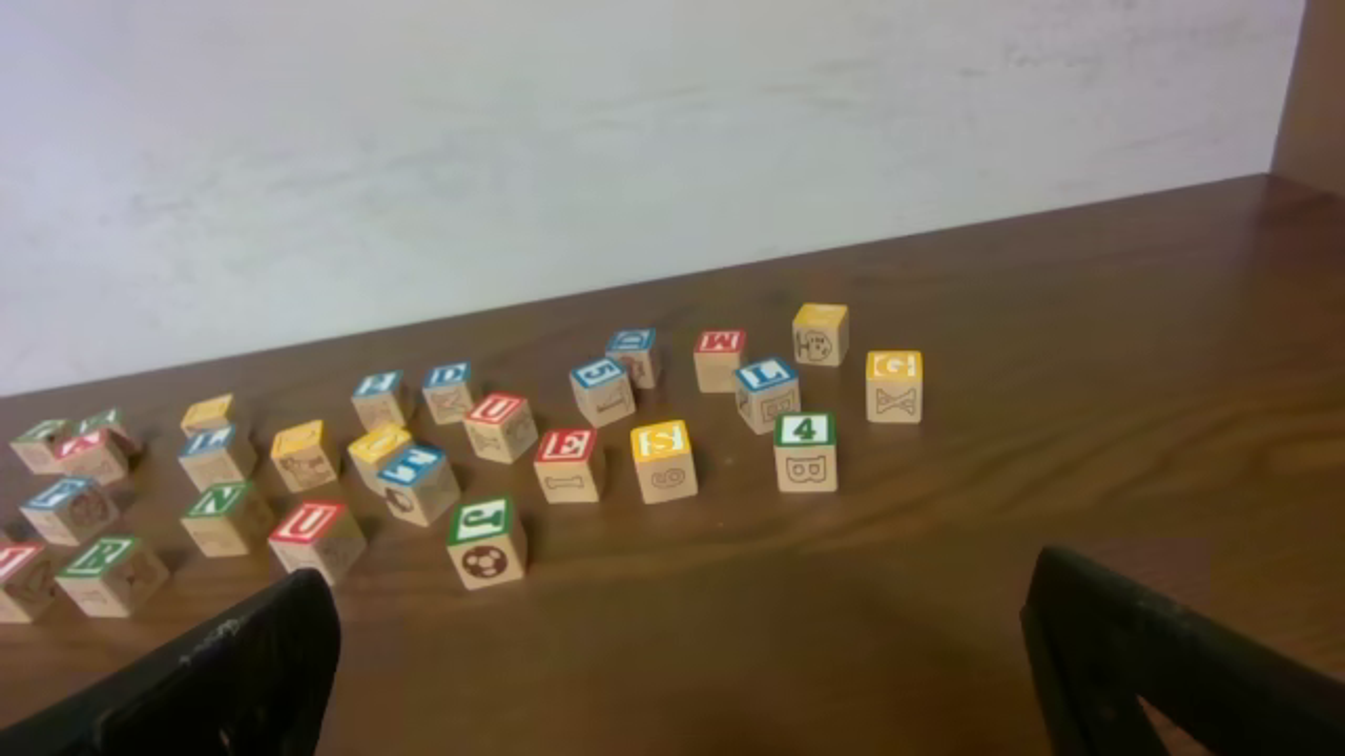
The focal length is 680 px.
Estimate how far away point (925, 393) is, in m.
0.41
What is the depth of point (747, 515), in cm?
34.7
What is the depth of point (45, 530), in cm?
41.6
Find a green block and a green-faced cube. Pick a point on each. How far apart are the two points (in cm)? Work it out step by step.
Green block: pixel (484, 521), depth ≈ 33.1 cm
Green-faced cube: pixel (805, 429), depth ≈ 34.9 cm
Gap in the image plane ≈ 16.5 cm
Depth gap = 34.9 - 33.1 = 1.8 cm
Straight-line distance = sqrt(gap in the image plane^2 + depth gap^2) = sqrt(16.5^2 + 1.8^2) = 16.6 cm
